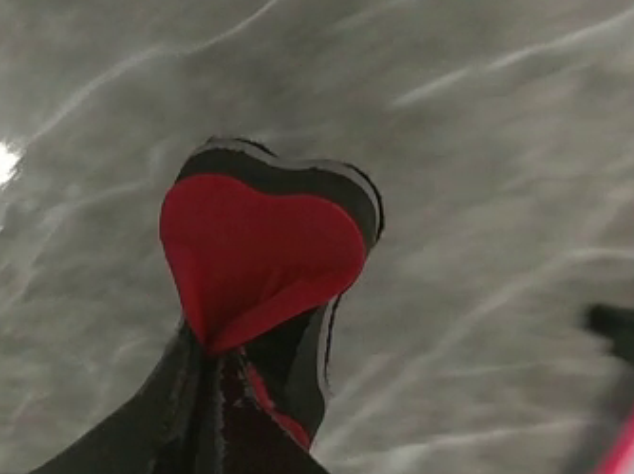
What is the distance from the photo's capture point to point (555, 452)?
289mm

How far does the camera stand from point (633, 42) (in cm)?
23.1

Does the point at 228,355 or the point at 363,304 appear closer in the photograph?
the point at 228,355

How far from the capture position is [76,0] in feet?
0.613

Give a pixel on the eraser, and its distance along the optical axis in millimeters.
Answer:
(261, 255), 129 millimeters

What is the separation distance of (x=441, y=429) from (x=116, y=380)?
0.387 ft

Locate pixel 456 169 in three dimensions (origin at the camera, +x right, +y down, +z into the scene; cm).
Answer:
(4.2, -2.0, 23.2)

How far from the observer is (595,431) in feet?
0.949

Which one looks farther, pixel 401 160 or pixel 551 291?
pixel 551 291

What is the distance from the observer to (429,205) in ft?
0.770

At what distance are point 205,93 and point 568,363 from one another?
0.162m

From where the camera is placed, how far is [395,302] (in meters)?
0.245

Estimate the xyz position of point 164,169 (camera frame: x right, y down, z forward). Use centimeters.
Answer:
(-4.4, -1.9, 20.9)

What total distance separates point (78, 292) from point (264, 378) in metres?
0.098

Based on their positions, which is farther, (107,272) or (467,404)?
(467,404)

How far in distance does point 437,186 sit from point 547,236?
0.145ft

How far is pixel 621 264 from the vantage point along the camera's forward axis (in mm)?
261

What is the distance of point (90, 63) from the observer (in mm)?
193
